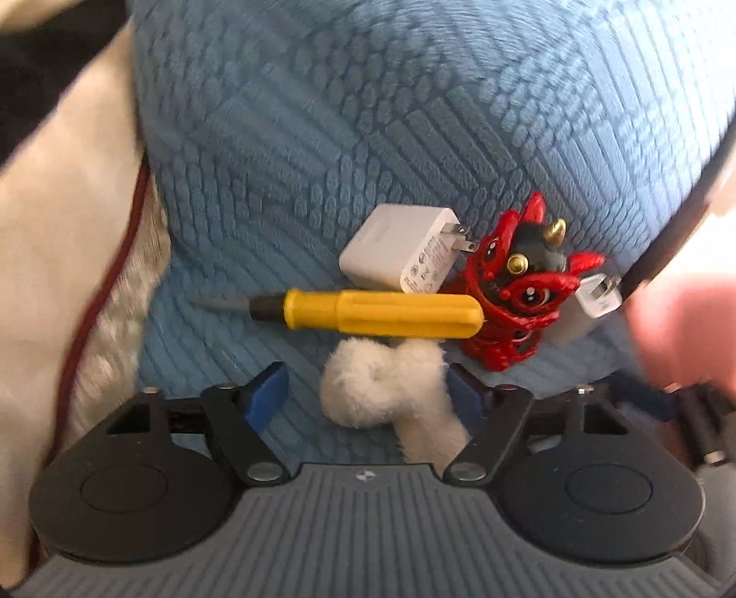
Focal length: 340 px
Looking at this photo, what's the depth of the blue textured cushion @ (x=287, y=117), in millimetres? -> 145 millimetres
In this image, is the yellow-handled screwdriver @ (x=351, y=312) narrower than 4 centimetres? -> Yes
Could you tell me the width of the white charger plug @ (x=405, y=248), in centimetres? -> 6.1 centimetres
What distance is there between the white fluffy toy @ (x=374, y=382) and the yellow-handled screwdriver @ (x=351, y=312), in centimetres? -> 3.6 centimetres
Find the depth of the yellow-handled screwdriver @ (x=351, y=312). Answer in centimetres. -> 16.4 centimetres
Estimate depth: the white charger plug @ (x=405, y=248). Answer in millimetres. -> 171 millimetres
